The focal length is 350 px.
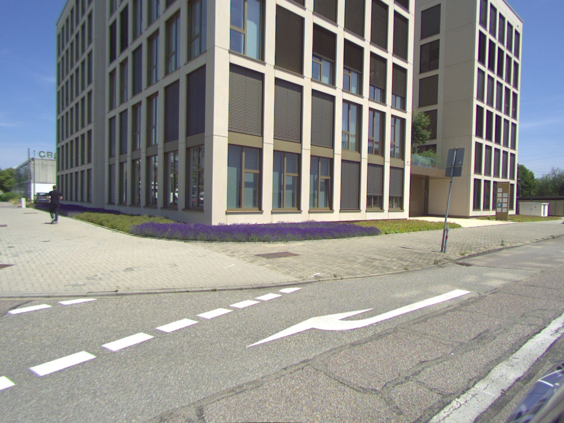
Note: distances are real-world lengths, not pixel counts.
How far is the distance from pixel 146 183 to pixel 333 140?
11.7m

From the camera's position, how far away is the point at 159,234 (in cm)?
1217

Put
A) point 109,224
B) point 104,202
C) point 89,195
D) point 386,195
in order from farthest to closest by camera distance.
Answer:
point 89,195
point 104,202
point 386,195
point 109,224

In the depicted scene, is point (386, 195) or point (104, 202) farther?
point (104, 202)

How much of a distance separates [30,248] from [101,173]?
23.7 meters

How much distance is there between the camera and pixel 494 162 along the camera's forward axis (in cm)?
3811

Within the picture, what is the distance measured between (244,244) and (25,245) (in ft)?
21.6

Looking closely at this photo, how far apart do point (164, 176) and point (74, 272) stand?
12.8 meters

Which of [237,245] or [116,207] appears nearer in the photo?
[237,245]

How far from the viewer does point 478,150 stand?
3552cm

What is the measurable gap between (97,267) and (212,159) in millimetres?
8309

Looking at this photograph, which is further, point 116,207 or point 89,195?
point 89,195

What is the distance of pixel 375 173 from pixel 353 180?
93.2 inches

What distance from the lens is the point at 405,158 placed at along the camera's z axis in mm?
26030

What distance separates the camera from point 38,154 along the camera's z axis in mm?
58948

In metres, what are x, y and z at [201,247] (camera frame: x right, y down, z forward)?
(-2.48, 1.08, 10.72)

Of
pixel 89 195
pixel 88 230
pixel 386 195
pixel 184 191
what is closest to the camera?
pixel 88 230

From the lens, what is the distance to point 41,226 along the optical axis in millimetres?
15830

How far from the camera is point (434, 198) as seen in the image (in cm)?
3718

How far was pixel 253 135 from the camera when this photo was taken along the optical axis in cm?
1669

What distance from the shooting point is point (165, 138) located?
764 inches

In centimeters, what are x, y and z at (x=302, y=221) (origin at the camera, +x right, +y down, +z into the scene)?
(102, 50, 1804)

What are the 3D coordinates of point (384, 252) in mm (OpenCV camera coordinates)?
(3385, 1303, 11740)
